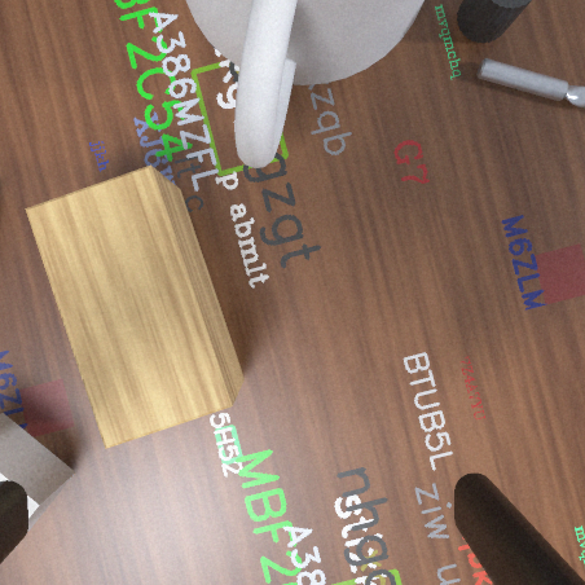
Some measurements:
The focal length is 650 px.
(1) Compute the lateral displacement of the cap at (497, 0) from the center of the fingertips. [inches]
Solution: right 3 inches
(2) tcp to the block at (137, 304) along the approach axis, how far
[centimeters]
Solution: about 2 centimeters
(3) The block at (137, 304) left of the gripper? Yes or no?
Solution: yes
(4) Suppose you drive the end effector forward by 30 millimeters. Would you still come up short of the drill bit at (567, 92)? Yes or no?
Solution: yes
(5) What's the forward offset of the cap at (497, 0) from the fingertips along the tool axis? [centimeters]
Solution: about 4 centimeters
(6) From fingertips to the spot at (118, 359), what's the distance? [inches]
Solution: about 2 inches
